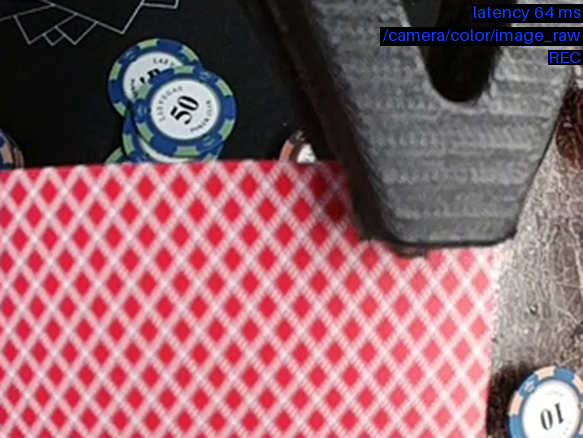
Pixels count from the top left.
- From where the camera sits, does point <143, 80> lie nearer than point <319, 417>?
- No.
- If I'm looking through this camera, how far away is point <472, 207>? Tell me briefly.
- Point <472, 207> sits about 60 mm away.
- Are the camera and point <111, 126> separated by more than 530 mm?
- No.
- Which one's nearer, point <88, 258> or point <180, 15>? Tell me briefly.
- It looks like point <88, 258> is nearer.
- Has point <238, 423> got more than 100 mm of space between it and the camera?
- No.
